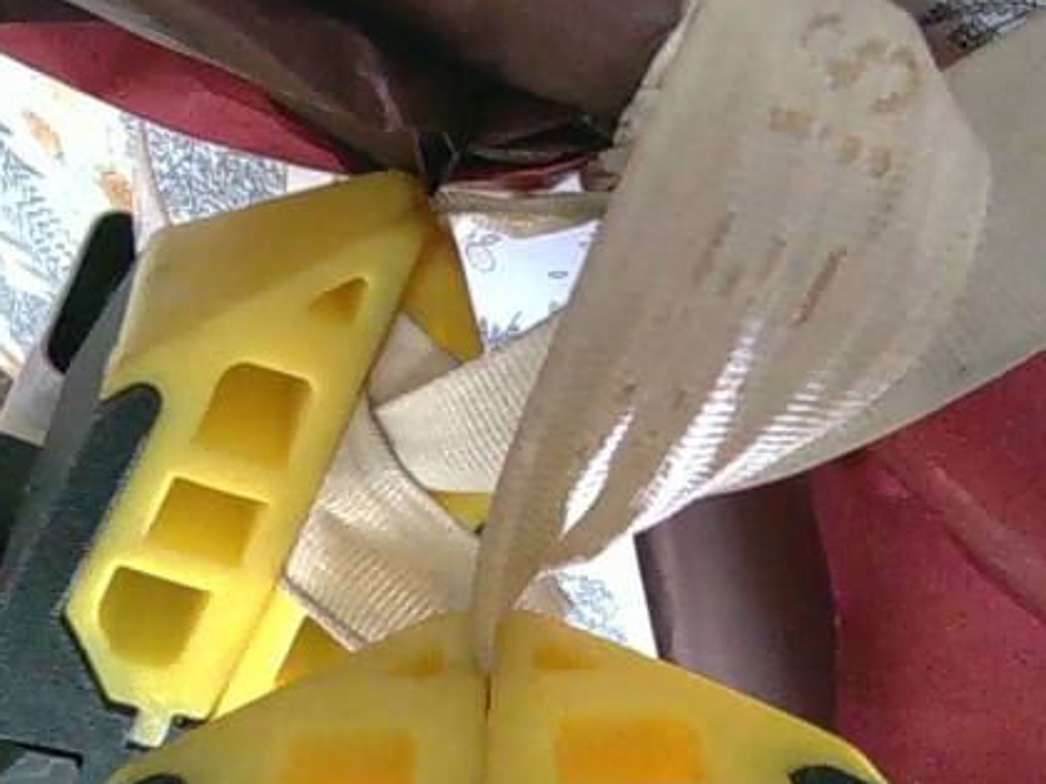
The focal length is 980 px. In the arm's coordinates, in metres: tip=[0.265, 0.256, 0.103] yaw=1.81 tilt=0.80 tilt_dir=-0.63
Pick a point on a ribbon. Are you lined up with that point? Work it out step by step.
Ribbon: at (793, 190)
Spot straight below the gripper: (876, 133)
Gap right in the image: about 0.004 m
Gap up in the image: about 0.037 m (as if seen from straight overhead; perspective puts the point's pixel below the landing spot)
Image right, in the arm's axes = (cos(yaw), sin(yaw)) = (cos(1.81), sin(1.81)) = (-0.237, 0.972)
Image up, in the arm's axes = (-sin(yaw), cos(yaw)) = (-0.972, -0.237)
Move = gap right * image right + gap up * image up = 0.004 * (-0.237, 0.972) + 0.037 * (-0.972, -0.237) = (-0.037, -0.005) m
Target = tip + move = (0.265, 0.256) + (-0.037, -0.005) = (0.228, 0.251) m
Distance to move = sqrt((-0.037)^2 + (-0.005)^2) = 0.037 m
Lined up (within 0.02 m)? 0.037 >= 0.02, so no
